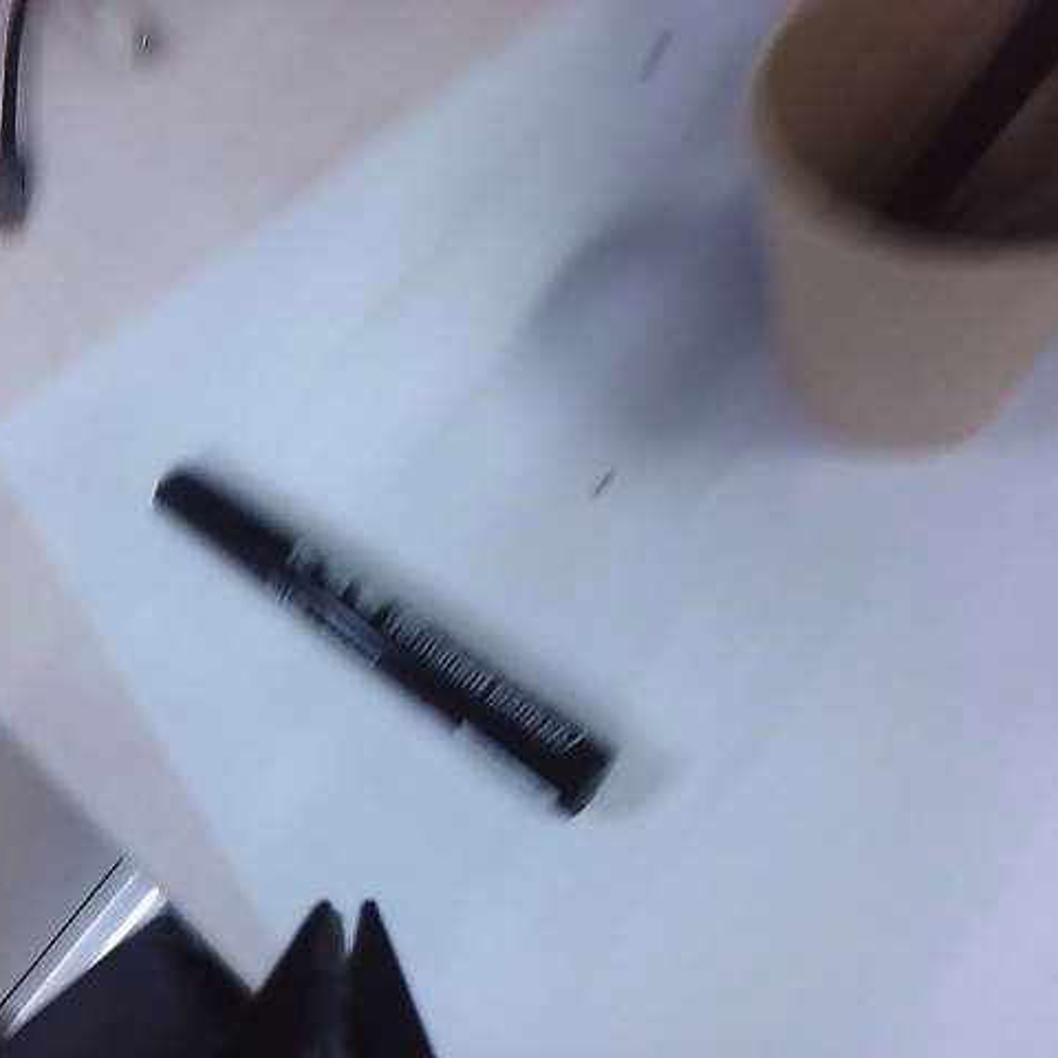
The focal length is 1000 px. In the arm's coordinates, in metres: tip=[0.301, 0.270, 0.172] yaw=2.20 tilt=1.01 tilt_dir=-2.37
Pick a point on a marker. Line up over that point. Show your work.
Marker: pixel (417, 655)
Spot straight below the gripper: (541, 968)
Offset right in the picture ≈ -0.026 m
Offset up in the picture ≈ 0.066 m
Picture right, in the arm's axes = (cos(yaw), sin(yaw)) = (cos(2.20), sin(2.20)) = (-0.589, 0.808)
Picture up, in the arm's axes = (-sin(yaw), cos(yaw)) = (-0.808, -0.589)
Move = offset right * picture right + offset up * picture up = -0.026 * (-0.589, 0.808) + 0.066 * (-0.808, -0.589) = (-0.038, -0.060) m
Goal = tip + move = (0.301, 0.270) + (-0.038, -0.060) = (0.263, 0.210) m
Length of the move = sqrt((-0.038)^2 + (-0.060)^2) = 0.071 m
Lined up to begin with (within 0.02 m)? 0.071 >= 0.02, so no
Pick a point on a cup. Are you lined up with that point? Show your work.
Cup: pixel (907, 329)
Spot straight below the gripper: (541, 968)
Offset right in the picture ≈ 0.078 m
Offset up in the picture ≈ 0.107 m
Picture right, in the arm's axes = (cos(yaw), sin(yaw)) = (cos(2.20), sin(2.20)) = (-0.589, 0.808)
Picture up, in the arm's axes = (-sin(yaw), cos(yaw)) = (-0.808, -0.589)
Move = offset right * picture right + offset up * picture up = 0.078 * (-0.589, 0.808) + 0.107 * (-0.808, -0.589) = (-0.132, 0.000) m
Goal = tip + move = (0.301, 0.270) + (-0.132, 0.000) = (0.169, 0.270) m
Length of the move = sqrt((-0.132)^2 + 0.000^2) = 0.132 m
Lined up (within 0.02 m)? 0.132 >= 0.02, so no
